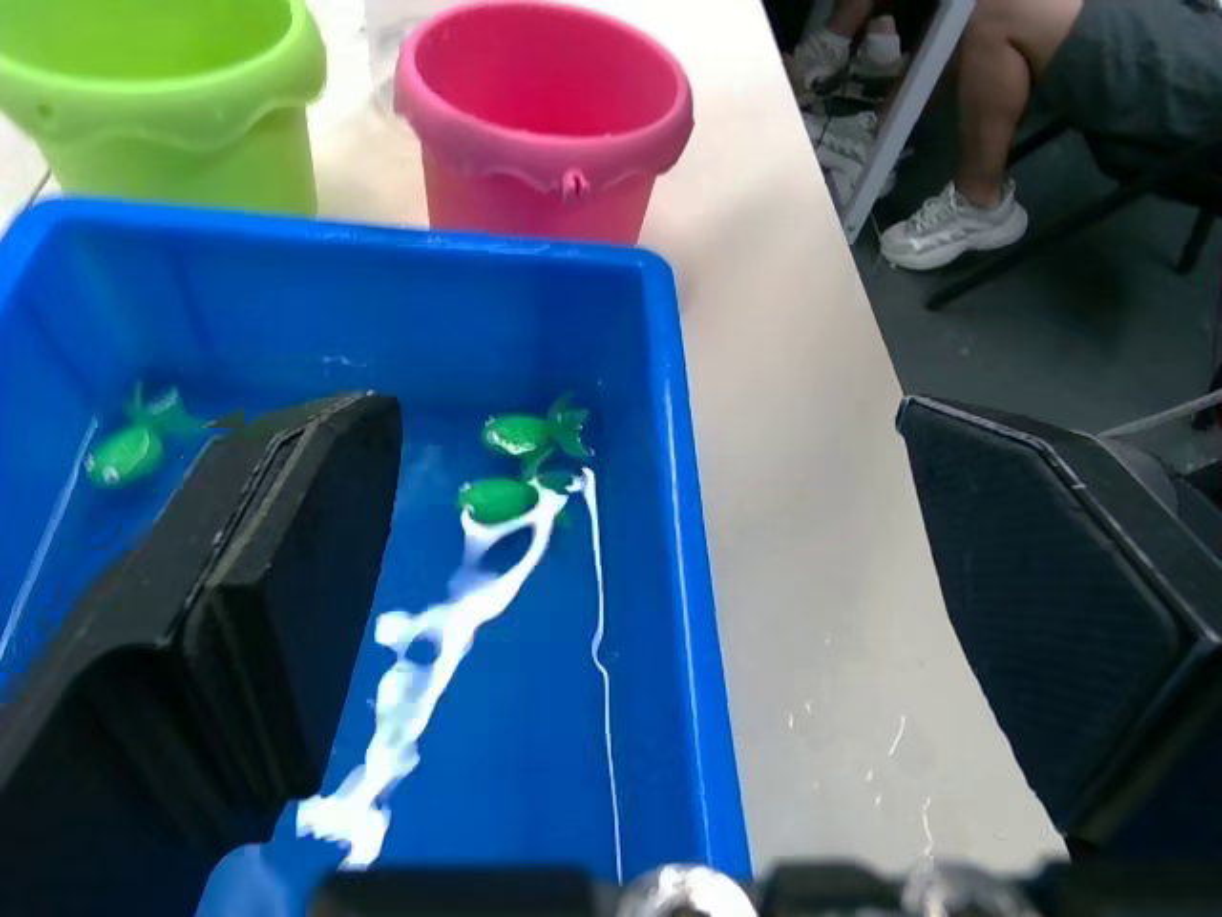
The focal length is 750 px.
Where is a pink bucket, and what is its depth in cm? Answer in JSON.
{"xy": [499, 71], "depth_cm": 30.8}
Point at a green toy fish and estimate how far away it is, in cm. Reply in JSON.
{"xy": [128, 453], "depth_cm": 23.2}
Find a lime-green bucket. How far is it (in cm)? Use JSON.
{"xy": [149, 100], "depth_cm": 22.3}
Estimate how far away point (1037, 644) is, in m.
0.070
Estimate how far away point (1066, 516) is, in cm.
6.6
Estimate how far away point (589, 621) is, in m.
0.234
